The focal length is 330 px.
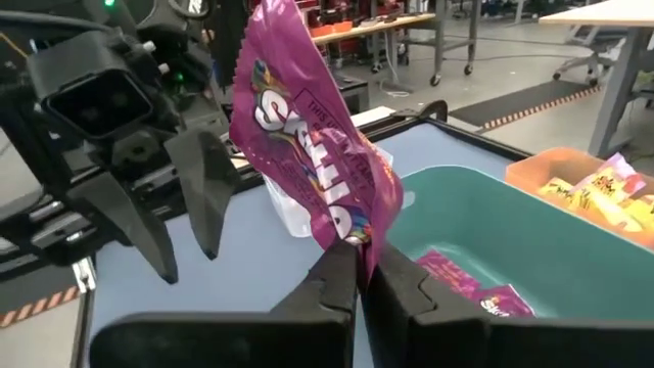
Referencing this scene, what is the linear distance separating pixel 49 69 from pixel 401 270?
0.655 feet

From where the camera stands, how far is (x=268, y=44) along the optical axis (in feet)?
0.292

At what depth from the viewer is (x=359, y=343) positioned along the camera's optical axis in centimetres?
35.1

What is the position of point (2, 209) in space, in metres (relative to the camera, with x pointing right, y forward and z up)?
(-0.196, 0.196, -0.014)

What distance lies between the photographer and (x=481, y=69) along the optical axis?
3905 mm

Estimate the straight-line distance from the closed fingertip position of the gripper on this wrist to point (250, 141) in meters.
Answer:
0.049

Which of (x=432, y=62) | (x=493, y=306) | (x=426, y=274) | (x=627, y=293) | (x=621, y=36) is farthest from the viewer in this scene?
(x=432, y=62)

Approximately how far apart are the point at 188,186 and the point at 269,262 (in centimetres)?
30.6

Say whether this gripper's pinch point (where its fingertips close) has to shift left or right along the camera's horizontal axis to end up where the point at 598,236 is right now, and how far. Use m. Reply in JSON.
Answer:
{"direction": "right", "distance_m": 0.227}

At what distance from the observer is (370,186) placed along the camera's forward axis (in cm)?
9.0

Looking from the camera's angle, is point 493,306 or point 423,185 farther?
point 423,185

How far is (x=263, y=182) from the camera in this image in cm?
65.7

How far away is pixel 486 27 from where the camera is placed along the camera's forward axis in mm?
5469

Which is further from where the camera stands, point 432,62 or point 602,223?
point 432,62

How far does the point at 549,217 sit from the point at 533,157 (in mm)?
213

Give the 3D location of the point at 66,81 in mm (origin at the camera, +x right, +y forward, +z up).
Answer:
(-132, 165, 52)

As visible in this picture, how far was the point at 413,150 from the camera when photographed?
698mm

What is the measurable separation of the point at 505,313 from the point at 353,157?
0.344 meters

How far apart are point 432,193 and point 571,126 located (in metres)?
2.682

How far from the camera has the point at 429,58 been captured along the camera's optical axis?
175.56 inches

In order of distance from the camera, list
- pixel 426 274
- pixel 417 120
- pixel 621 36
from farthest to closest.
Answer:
pixel 621 36 → pixel 417 120 → pixel 426 274

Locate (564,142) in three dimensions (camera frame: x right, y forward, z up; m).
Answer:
(1.620, 2.269, 0.297)

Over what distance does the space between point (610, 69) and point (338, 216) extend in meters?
4.283

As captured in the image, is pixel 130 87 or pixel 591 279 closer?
pixel 130 87

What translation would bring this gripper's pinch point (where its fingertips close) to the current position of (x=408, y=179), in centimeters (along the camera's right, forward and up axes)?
(8.3, 28.9, 2.6)

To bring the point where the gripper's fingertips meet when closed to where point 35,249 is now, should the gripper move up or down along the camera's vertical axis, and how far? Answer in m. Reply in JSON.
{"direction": "down", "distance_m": 0.021}

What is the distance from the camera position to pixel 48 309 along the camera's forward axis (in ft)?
1.482
